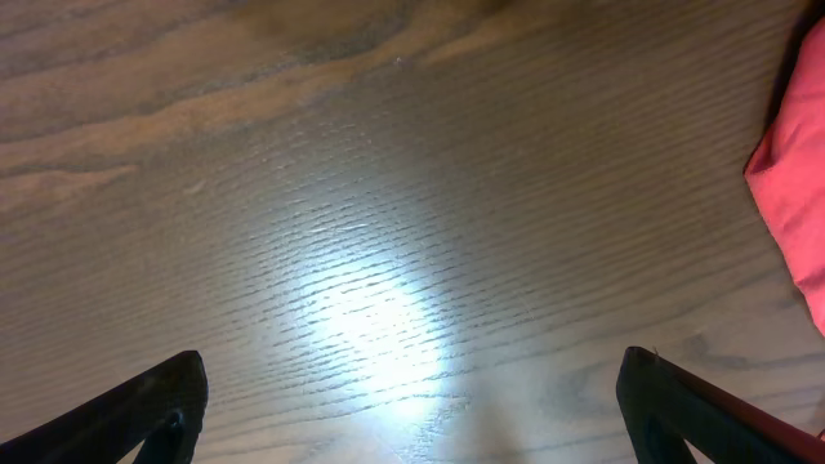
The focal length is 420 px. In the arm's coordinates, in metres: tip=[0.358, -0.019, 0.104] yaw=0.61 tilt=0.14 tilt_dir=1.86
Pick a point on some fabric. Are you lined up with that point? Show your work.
Fabric: pixel (786, 165)
Spot straight below the gripper: (399, 231)
Gap right in the picture ≈ 0.179 m
Gap up in the picture ≈ 0.033 m
Picture right, in the arm's axes = (cos(yaw), sin(yaw)) = (cos(0.61), sin(0.61)) = (0.820, 0.573)
Picture up, in the arm's axes = (-sin(yaw), cos(yaw)) = (-0.573, 0.820)
Move = gap right × picture right + gap up × picture up = 0.179 × (0.820, 0.573) + 0.033 × (-0.573, 0.820) = (0.128, 0.130) m
New position = tip + move = (0.358, -0.019) + (0.128, 0.130) = (0.486, 0.111) m
Distance to move = √(0.128² + 0.130²) = 0.182 m
Lined up (within 0.02 m)? 0.182 ≥ 0.02, so no
